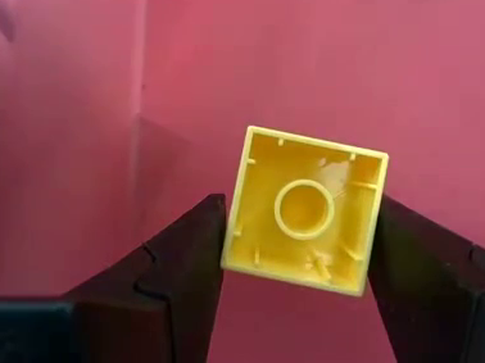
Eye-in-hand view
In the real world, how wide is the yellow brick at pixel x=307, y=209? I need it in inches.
I'd estimate 1.2 in.
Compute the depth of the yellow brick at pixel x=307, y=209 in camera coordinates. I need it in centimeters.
The camera is 9.5 cm from the yellow brick at pixel x=307, y=209.
